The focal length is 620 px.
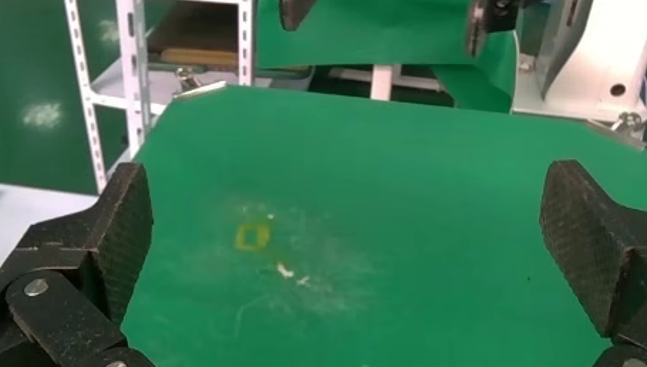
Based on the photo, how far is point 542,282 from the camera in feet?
2.04

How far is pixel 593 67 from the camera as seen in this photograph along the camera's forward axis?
7.456ft

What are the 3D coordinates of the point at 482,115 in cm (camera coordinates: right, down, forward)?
(21.7, -9.3, 85.1)

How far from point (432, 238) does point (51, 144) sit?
2088 mm

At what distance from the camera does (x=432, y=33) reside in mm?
1548

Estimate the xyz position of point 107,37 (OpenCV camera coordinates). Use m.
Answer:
(-1.058, -0.713, 2.941)

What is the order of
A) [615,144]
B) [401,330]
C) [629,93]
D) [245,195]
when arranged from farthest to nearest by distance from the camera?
1. [629,93]
2. [615,144]
3. [245,195]
4. [401,330]

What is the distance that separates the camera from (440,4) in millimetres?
1495

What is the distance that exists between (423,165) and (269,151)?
18.6 centimetres

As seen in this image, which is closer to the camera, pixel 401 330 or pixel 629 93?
pixel 401 330

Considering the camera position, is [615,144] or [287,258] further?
[615,144]

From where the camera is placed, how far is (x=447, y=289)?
0.60 metres

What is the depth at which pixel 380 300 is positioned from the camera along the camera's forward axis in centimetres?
58.1

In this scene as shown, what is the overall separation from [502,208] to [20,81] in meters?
2.57

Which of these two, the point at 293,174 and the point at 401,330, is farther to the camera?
the point at 293,174

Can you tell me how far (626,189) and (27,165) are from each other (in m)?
2.12

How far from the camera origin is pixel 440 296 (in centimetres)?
59.3

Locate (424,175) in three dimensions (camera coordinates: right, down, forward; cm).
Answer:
(11.8, -1.0, 73.7)

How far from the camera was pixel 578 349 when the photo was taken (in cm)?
56.0

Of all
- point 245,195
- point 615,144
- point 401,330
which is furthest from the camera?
point 615,144

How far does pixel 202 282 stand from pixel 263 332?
0.262 ft

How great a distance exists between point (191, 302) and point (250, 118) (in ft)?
1.01

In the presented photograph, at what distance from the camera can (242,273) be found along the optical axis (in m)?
0.59
